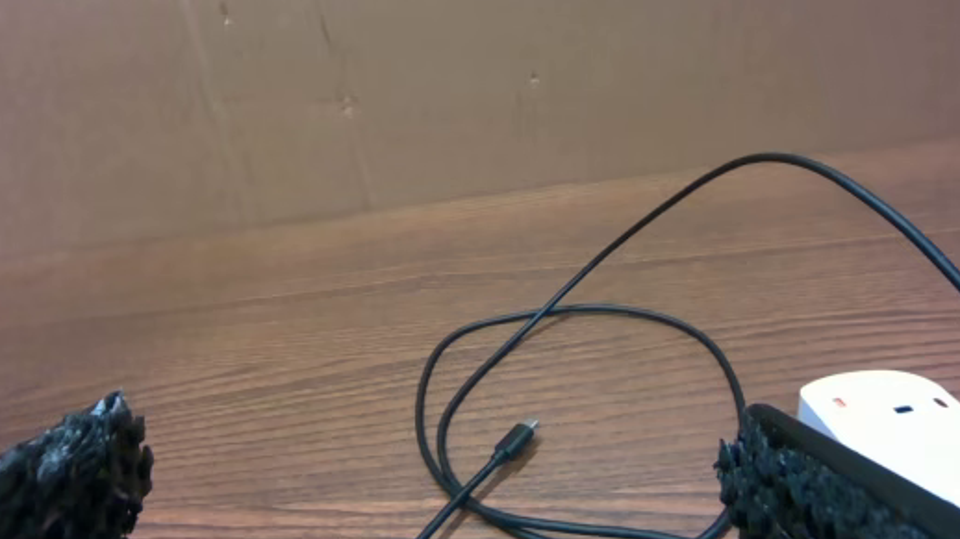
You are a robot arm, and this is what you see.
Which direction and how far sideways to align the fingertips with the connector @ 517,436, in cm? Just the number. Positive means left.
-3.8

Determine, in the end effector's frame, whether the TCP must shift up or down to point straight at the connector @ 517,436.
down

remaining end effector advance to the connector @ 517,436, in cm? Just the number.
16.9

